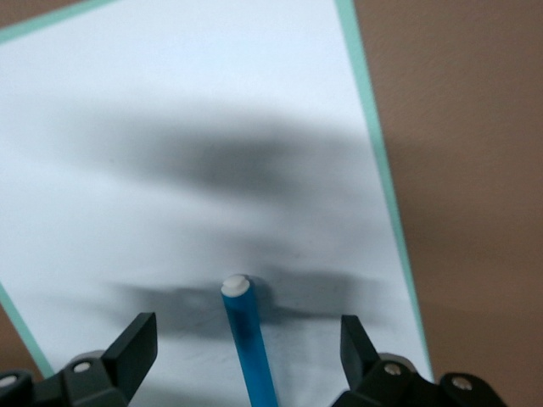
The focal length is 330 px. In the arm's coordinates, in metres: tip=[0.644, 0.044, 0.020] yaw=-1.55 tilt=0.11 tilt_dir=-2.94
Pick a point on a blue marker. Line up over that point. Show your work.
Blue marker: at (249, 340)
Spot straight below the gripper: (252, 316)
Error right in the picture: about -0.002 m
Error up in the picture: about -0.015 m
Picture right, in the arm's axes = (cos(yaw), sin(yaw)) = (cos(-1.55), sin(-1.55)) = (0.021, -1.000)
Picture up, in the arm's axes = (-sin(yaw), cos(yaw)) = (1.000, 0.021)
Move = error right * picture right + error up * picture up = -0.002 * (0.021, -1.000) + (-0.015) * (1.000, 0.021) = (-0.015, 0.002) m
Target = tip + move = (0.644, 0.044) + (-0.015, 0.002) = (0.629, 0.046) m
Length of the move = sqrt((-0.015)^2 + 0.002^2) = 0.015 m
Lined up before the move (within 0.02 m)? 0.015 < 0.02, so yes
